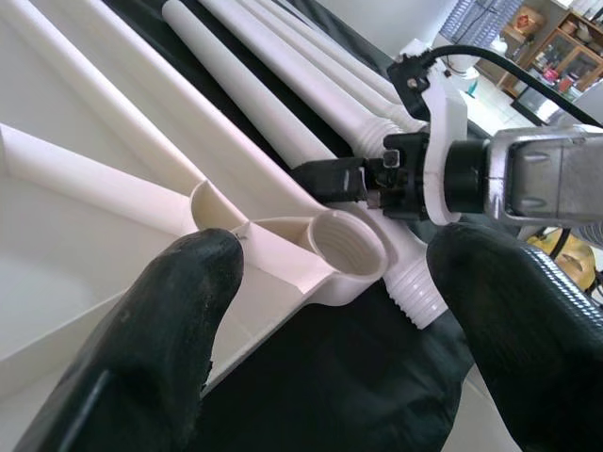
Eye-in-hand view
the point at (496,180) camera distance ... 22 cm.
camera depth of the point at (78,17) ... 29 cm.
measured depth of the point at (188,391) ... 7 cm.
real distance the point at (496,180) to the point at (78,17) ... 32 cm.
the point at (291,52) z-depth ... 40 cm.
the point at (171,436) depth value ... 6 cm.
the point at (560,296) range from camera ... 6 cm.
